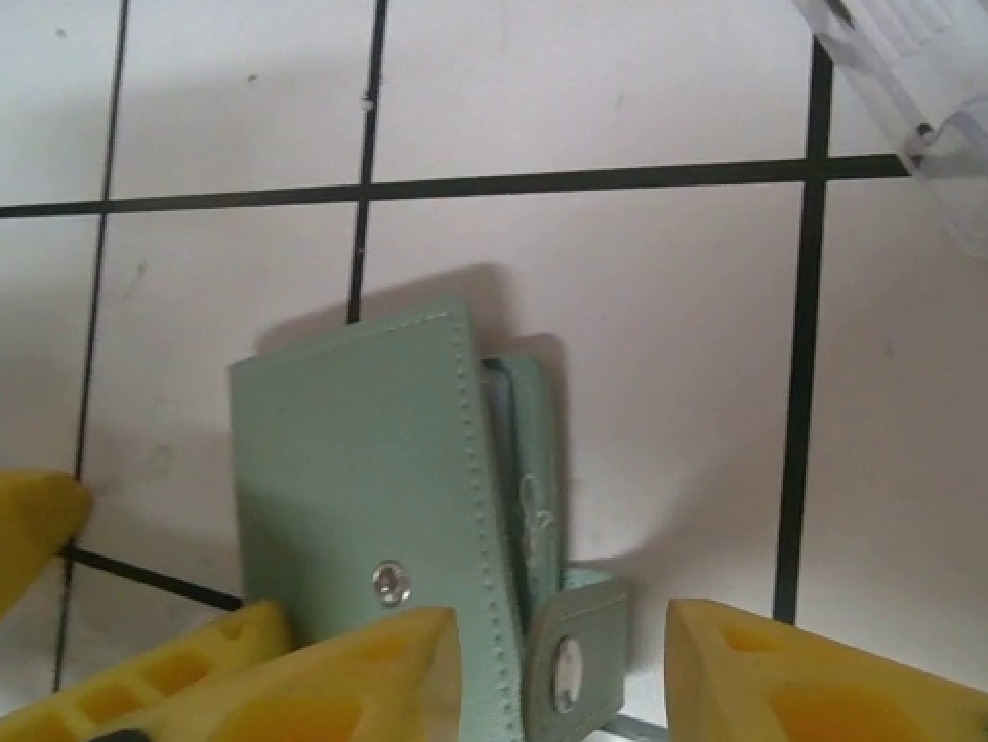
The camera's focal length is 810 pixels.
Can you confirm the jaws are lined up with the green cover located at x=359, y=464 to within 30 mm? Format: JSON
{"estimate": false}
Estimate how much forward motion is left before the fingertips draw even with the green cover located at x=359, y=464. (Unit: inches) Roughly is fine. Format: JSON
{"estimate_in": 3}
